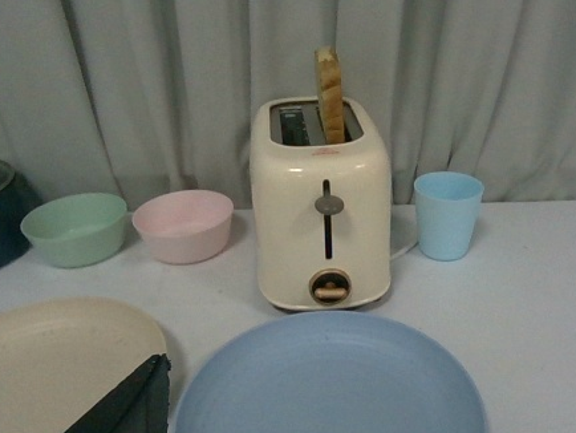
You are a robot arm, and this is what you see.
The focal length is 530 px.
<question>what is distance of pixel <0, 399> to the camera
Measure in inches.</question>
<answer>Looks like 17.4 inches.</answer>
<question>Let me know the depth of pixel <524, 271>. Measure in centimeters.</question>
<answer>Roughly 56.4 centimeters from the viewpoint.</answer>
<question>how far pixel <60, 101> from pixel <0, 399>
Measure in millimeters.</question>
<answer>They're about 345 millimeters apart.</answer>
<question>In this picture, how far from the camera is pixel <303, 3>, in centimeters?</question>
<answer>About 57.6 centimeters from the camera.</answer>
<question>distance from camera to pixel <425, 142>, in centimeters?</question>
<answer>Approximately 65.4 centimeters.</answer>
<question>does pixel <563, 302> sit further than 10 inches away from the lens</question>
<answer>yes</answer>
